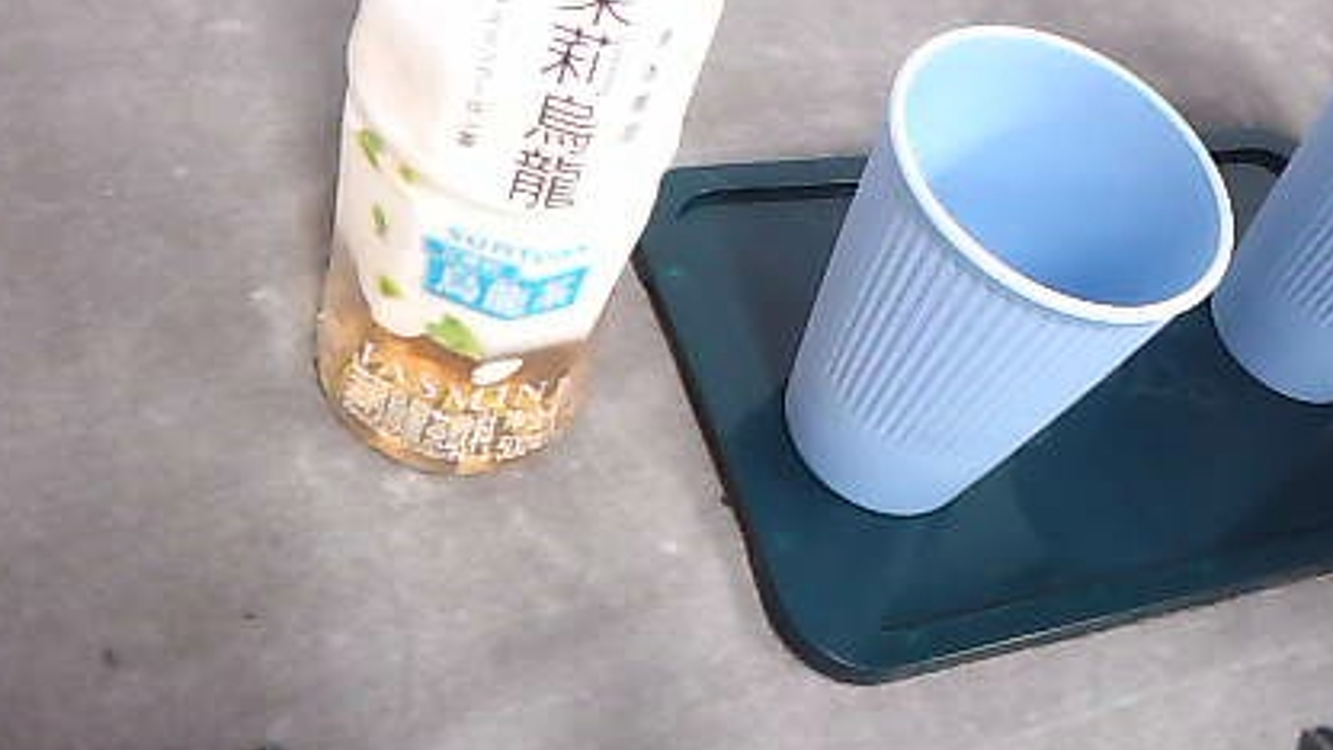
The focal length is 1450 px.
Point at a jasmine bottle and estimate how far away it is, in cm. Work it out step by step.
Location: (523, 78)
Endpoints: (349, 34), (695, 81)
Apparent size = √((695 − 349)² + (81 − 34)²) = 349 px
Actual size ≈ 6.5 cm
Depth = focal length × actual size ÷ apparent size = 1450 × 6.5 ÷ 349 = 27.0 cm
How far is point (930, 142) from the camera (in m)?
0.356
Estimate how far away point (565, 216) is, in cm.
28.2
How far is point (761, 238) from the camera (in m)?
0.435
